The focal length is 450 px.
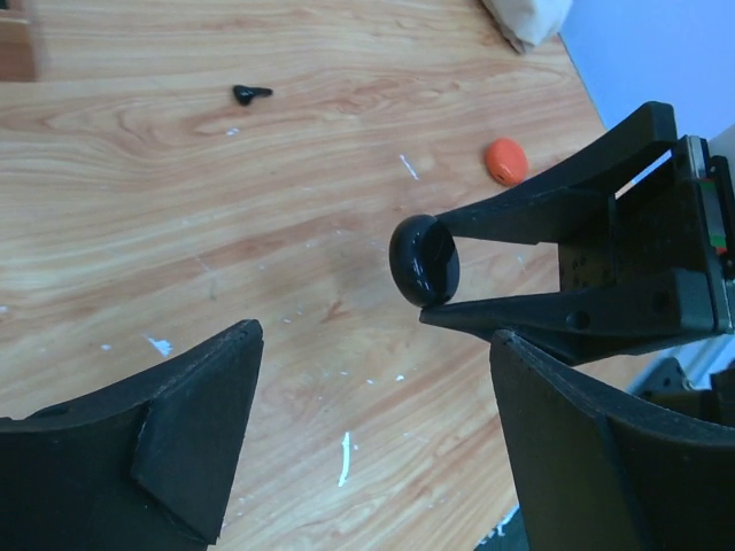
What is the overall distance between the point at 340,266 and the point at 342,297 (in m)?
0.02

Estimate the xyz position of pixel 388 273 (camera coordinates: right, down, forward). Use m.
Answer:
(0.011, -0.005, 0.359)

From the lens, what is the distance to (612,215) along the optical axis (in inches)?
8.12

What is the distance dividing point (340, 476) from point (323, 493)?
0.01 meters

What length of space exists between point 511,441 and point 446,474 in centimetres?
23.6

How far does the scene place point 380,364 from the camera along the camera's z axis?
1.090 feet

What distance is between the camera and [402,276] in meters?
0.21

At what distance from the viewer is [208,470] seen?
106mm

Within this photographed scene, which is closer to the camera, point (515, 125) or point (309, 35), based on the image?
point (309, 35)

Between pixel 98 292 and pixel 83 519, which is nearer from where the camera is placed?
pixel 83 519

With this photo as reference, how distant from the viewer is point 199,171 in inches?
11.86

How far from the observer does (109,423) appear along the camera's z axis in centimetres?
6.8

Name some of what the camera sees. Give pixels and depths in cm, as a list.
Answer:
- case [425,261]: 21.7 cm

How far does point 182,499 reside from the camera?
93 millimetres

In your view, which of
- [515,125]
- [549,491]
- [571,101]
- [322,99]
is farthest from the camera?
[571,101]

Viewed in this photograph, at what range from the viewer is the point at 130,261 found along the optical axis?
10.41 inches

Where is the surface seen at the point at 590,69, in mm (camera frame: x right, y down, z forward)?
(338, -329, 694)

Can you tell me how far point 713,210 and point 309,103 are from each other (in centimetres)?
29.4
